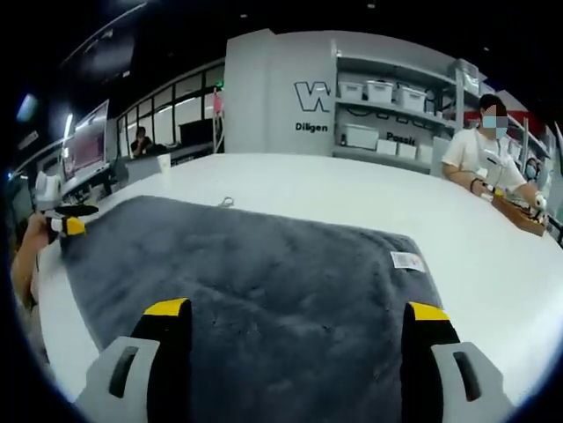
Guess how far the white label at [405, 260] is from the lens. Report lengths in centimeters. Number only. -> 21.8
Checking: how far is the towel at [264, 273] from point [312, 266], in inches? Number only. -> 2.3
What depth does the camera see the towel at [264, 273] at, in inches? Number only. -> 7.9
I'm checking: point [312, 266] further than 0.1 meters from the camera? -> yes
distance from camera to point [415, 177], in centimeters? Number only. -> 71.5
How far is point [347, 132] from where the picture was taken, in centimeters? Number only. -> 196.7
